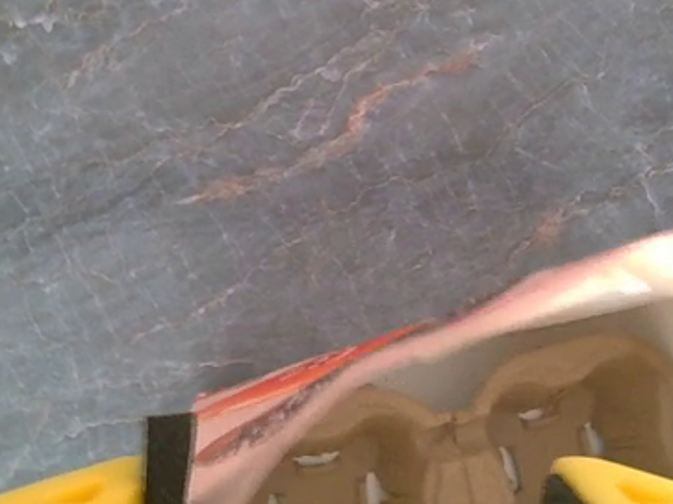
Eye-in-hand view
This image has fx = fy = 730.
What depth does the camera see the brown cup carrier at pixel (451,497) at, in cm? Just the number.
30.9
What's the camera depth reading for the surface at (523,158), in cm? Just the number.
37.9
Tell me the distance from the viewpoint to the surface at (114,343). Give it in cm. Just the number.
33.9
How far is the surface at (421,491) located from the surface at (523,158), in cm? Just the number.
17.6
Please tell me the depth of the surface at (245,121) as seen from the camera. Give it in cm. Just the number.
36.6
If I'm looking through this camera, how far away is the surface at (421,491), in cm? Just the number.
31.1
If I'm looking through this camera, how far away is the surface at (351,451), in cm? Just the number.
33.1
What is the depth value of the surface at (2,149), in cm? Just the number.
34.9
